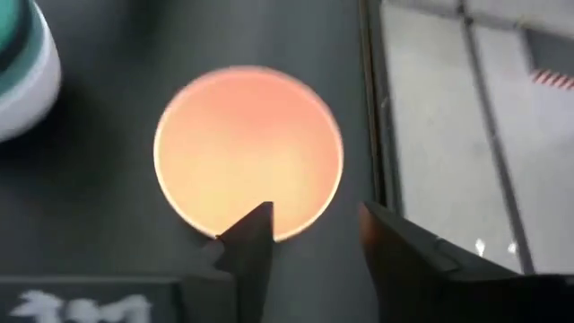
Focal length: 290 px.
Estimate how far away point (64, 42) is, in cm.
30.9
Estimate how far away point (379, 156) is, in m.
0.333
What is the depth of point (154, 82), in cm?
31.6
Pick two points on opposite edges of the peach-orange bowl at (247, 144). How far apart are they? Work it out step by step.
Physical size ~ 14.9 cm
Edge pixels: (154, 146), (343, 158)
Size in pixels = sqrt((343 - 154)**2 + (158 - 146)**2) = 189 px
